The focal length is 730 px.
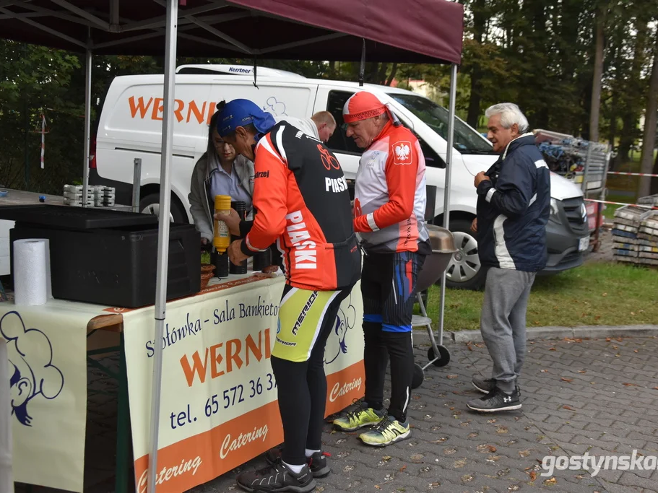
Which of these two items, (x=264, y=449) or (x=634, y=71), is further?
(x=634, y=71)

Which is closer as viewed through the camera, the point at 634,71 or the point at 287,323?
the point at 287,323

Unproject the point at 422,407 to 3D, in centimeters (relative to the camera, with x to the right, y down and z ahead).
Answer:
(63, 109, 493)

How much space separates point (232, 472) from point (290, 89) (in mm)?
5326

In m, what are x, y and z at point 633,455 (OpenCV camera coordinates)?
(1.78, 1.22, 4.27)

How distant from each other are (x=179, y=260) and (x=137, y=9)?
2.38 m

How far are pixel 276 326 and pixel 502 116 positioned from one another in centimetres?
193

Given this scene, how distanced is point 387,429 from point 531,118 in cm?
1911

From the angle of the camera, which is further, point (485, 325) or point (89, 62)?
point (89, 62)

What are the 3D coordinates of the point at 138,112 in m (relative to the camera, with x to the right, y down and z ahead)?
(-2.38, -1.67, 9.15)

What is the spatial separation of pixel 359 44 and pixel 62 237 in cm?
294

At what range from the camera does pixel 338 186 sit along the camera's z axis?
3.45m

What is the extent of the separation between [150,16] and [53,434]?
3.12 meters

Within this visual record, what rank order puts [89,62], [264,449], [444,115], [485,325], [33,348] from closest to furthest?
[33,348]
[264,449]
[485,325]
[89,62]
[444,115]

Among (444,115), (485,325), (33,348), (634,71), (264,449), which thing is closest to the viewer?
(33,348)

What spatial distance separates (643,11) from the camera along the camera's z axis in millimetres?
16875

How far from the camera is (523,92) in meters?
20.6

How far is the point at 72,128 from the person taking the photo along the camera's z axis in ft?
45.6

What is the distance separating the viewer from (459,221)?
8.01m

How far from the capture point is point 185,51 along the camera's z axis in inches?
243

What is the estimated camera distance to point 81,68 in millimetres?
15049

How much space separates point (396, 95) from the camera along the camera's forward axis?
8.31m

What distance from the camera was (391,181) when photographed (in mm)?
3959
